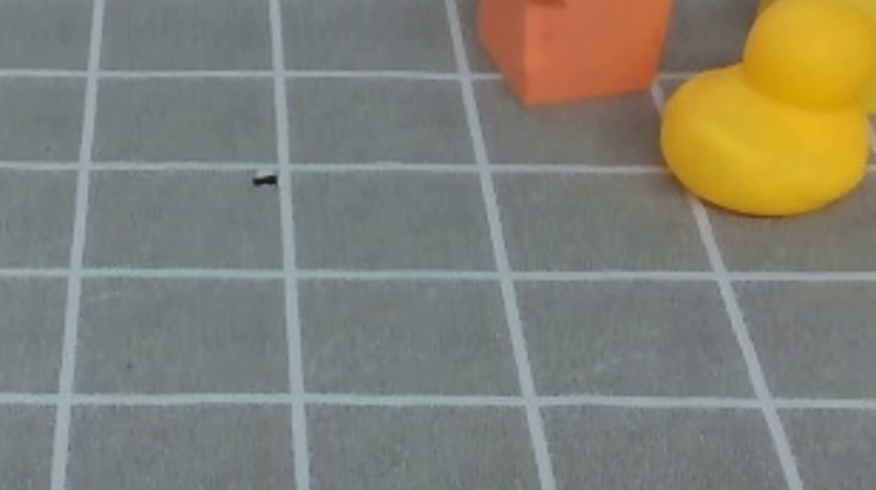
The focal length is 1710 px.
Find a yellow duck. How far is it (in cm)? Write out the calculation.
Pixel: (766, 134)
Edges: (702, 197), (874, 36)
Apparent span = √((874 - 702)² + (197 - 36)²) = 236 px
Real span ≈ 5.5 cm
Distance = focal length · real span / apparent span = 1710 · 5.5 / 236 = 39.9 cm
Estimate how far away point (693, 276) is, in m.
0.410
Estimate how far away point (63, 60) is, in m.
0.481
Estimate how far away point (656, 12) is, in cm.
45.0
